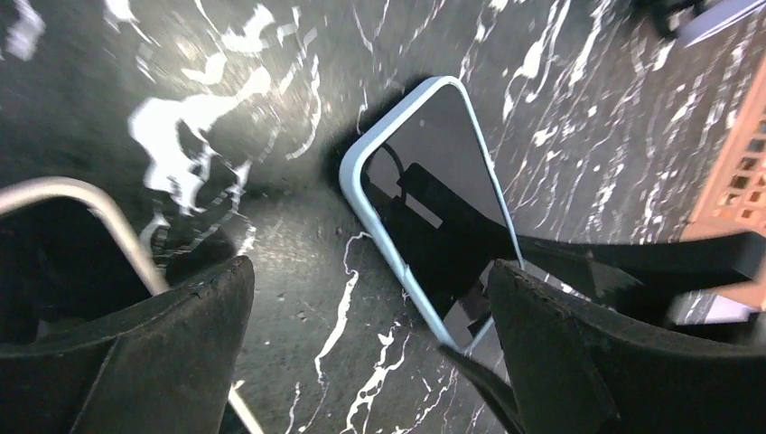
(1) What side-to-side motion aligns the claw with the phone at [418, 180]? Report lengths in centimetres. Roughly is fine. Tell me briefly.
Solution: Roughly 2 centimeters to the right.
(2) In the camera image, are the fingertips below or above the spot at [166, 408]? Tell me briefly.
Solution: In the camera image, the fingertips are above the spot at [166, 408].
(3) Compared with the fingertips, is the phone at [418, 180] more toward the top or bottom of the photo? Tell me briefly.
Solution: The phone at [418, 180] is closer to the top edge than the fingertips.
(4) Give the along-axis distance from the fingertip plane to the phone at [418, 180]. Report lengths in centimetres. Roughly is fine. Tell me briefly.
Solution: It's 5 centimeters.
